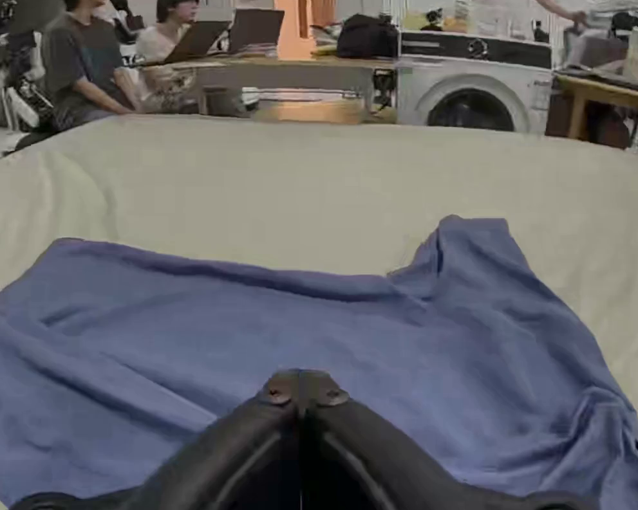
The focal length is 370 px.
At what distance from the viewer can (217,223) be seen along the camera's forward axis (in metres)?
0.491

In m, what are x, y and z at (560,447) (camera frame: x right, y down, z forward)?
(0.169, 0.140, 0.201)

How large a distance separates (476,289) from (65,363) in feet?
1.229

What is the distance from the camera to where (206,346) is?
0.296 m

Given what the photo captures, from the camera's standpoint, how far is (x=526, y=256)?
407mm

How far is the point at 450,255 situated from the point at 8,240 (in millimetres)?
633

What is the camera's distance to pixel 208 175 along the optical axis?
0.654 meters

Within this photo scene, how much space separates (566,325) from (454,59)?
117.1cm

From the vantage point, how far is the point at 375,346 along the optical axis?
293 mm

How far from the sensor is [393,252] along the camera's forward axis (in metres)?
0.427

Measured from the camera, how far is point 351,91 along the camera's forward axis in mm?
1334

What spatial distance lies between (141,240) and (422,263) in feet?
1.158

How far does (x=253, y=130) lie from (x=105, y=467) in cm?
91.7

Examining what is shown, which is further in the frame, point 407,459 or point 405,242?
point 405,242

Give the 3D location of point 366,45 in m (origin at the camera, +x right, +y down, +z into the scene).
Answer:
(0.179, -0.739, 1.150)

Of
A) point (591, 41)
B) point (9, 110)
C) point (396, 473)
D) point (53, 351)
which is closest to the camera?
point (396, 473)

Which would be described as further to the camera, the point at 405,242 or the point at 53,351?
the point at 405,242

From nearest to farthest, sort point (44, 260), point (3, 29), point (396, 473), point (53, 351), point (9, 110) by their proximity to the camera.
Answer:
point (396, 473) < point (53, 351) < point (44, 260) < point (3, 29) < point (9, 110)

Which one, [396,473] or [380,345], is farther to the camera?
[380,345]

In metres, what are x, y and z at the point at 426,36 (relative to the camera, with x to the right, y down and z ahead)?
(0.402, -0.778, 1.129)

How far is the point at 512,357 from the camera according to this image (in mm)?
263

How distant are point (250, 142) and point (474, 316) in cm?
70.7

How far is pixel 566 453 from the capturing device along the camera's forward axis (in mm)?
197
